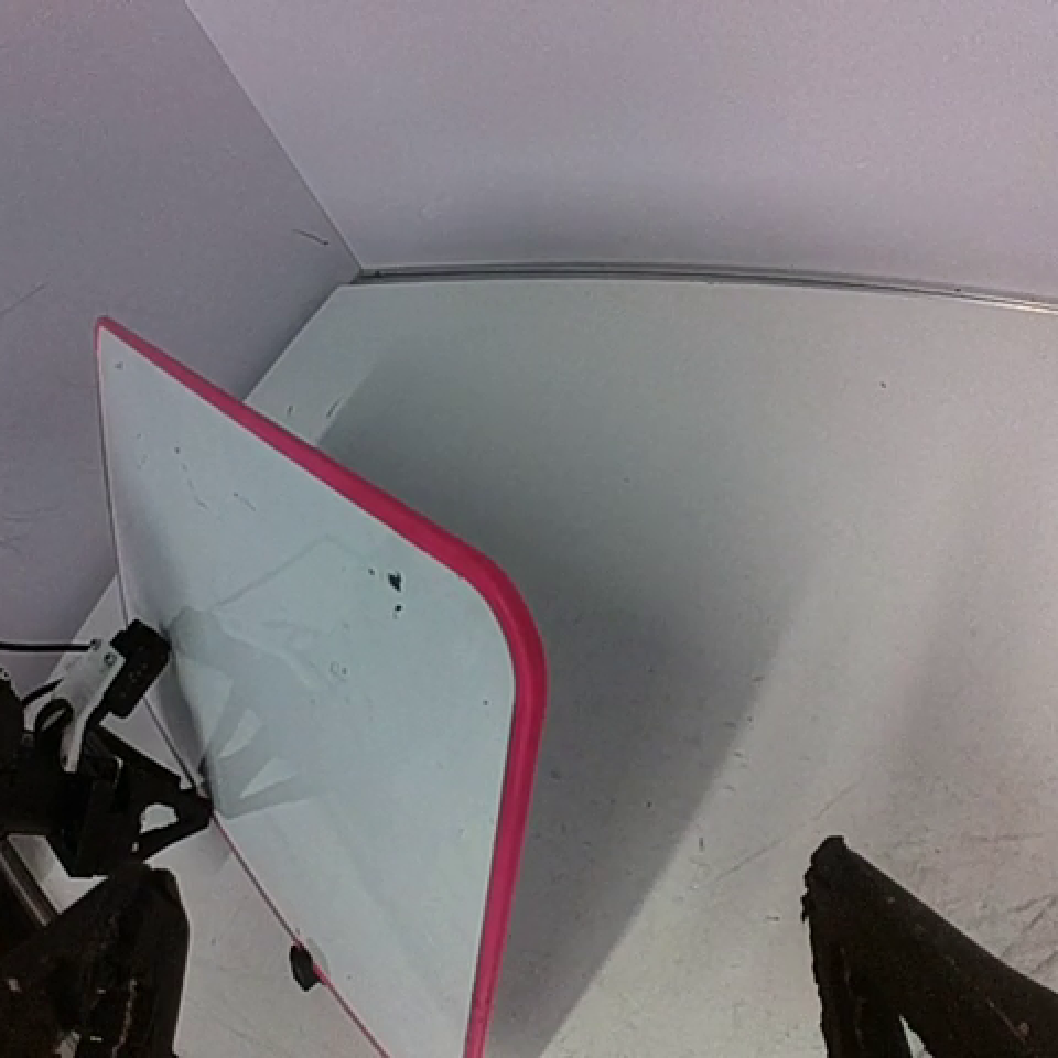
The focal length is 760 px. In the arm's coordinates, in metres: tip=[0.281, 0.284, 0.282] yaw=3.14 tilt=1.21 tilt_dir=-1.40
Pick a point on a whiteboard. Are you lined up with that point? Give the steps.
Whiteboard: pixel (353, 695)
Going straight down, the gripper lands at: (742, 1008)
Offset right in the image ≈ -0.079 m
Offset up in the image ≈ 0.088 m
Image right, in the arm's axes = (cos(yaw), sin(yaw)) = (cos(3.14), sin(3.14)) = (-1.000, 0.002)
Image up, in the arm's axes = (-sin(yaw), cos(yaw)) = (-0.002, -1.000)
Move = offset right × image right + offset up × image up = -0.079 × (-1.000, 0.002) + 0.088 × (-0.002, -1.000) = (0.079, -0.088) m
Goal = tip + move = (0.281, 0.284) + (0.079, -0.088) = (0.360, 0.196) m
Length of the move = √(0.079² + (-0.088)²) = 0.118 m
Lined up (within 0.02 m)? 0.118 ≥ 0.02, so no
